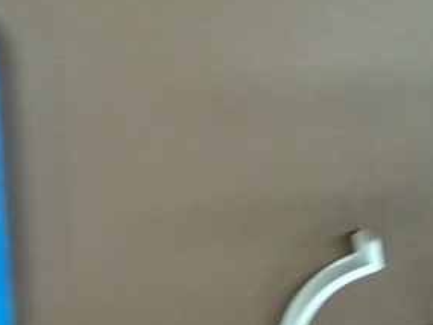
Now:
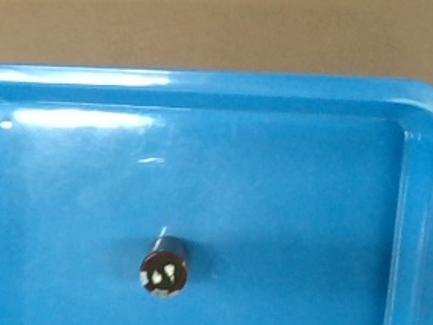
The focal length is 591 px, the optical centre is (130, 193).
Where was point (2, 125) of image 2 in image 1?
out of view
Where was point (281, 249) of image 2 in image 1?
out of view
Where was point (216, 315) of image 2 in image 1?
out of view
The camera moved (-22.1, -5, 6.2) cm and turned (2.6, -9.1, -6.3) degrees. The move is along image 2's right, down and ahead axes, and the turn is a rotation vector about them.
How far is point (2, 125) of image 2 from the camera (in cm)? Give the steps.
Match in image 1: out of view, so can't triangulate
Depth ≈ 41.6 cm
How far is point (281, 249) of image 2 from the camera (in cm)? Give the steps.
Match in image 1: out of view, so can't triangulate
Depth ≈ 40.1 cm
